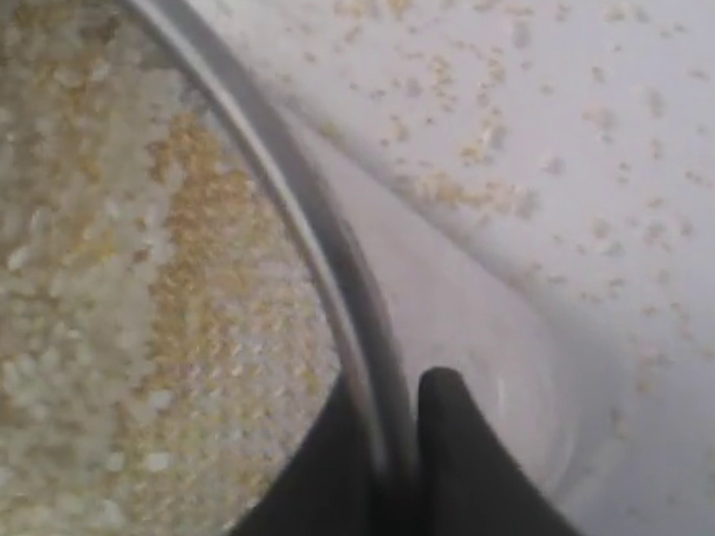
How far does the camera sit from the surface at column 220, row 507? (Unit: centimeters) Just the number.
13.8
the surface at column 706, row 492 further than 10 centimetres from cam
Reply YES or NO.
YES
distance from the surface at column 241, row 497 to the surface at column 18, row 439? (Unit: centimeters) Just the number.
3.9
